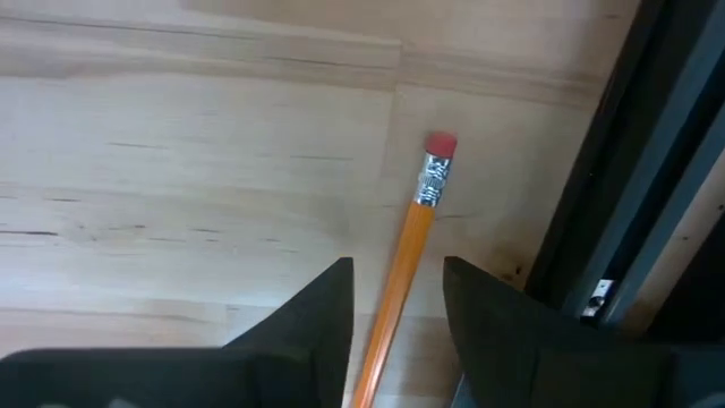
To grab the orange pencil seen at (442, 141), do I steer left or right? Right.
